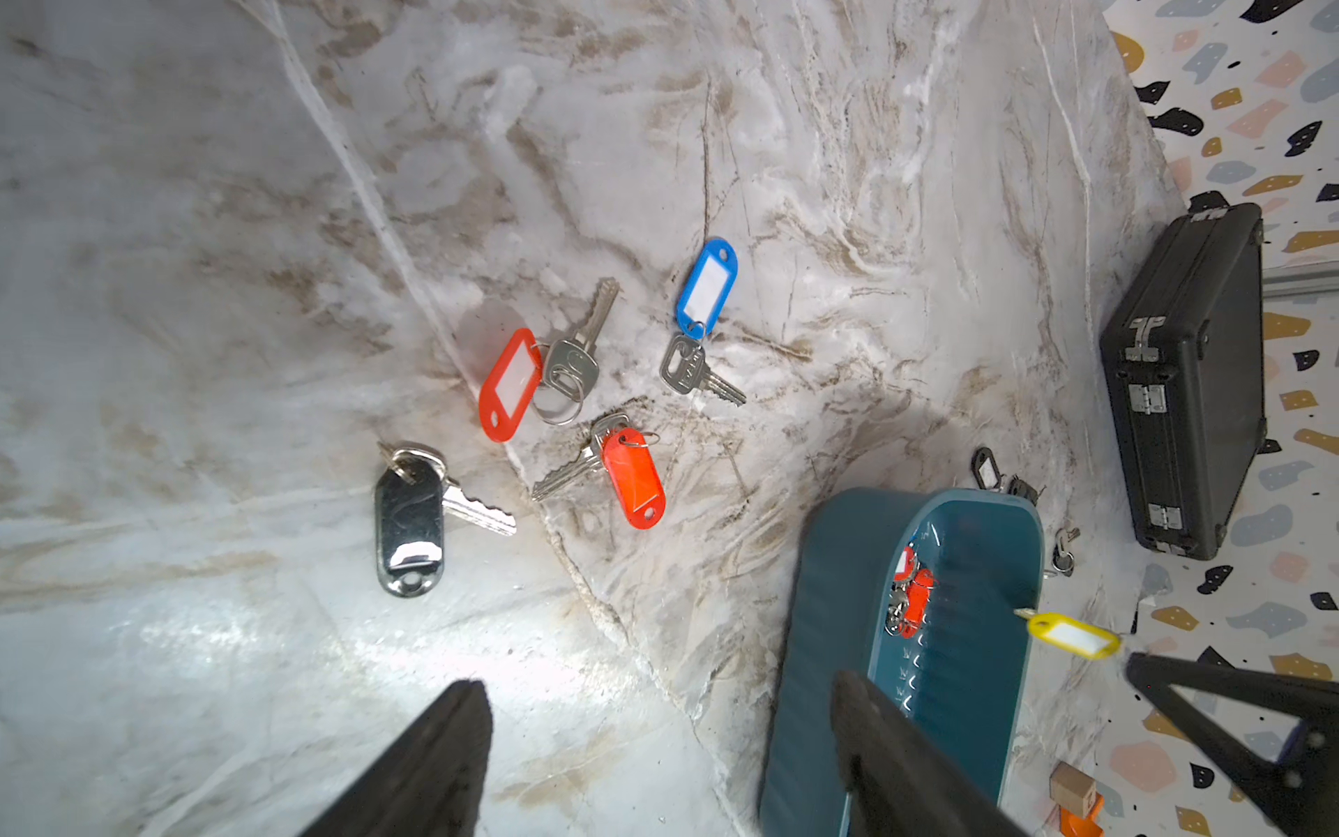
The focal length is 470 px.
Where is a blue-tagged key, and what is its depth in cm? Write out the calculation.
Location: (718, 266)
Edges: (687, 335), (728, 243)
Size in pixels = √((728 − 687)² + (335 − 243)²) = 101 px
Real size ≈ 4.9 cm
Distance = focal length × real size / size in pixels = 470 × 4.9 / 101 = 22.8 cm
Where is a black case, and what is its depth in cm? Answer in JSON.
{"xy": [1183, 338], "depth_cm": 40.5}
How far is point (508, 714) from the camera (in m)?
0.20
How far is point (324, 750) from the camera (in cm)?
16.9
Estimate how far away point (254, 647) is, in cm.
15.5
